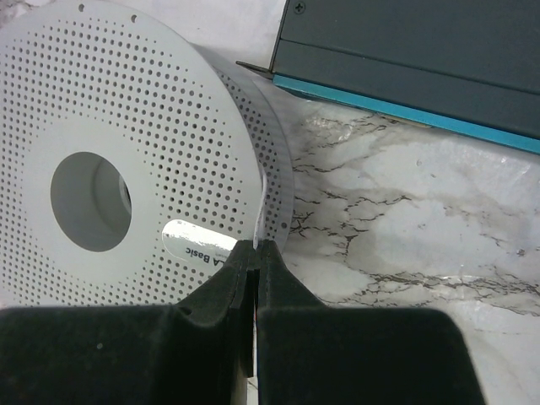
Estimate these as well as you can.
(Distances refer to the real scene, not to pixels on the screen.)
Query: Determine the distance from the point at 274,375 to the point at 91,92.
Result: 17.3 cm
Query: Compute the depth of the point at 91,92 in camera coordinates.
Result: 16.1 cm
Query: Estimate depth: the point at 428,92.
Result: 13.6 cm
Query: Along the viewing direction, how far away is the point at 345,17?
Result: 14.2 cm
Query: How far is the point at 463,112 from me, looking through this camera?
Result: 13.3 cm
